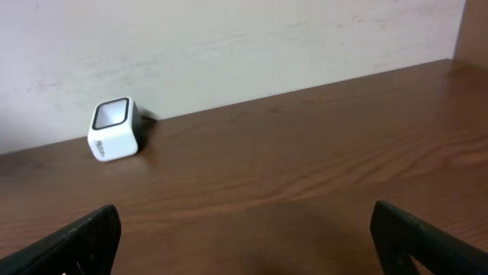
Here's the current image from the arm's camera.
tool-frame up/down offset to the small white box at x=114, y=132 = down 0.117 m
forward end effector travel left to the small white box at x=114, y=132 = 0.357 m
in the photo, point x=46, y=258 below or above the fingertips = below
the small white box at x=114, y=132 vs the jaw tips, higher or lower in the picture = higher
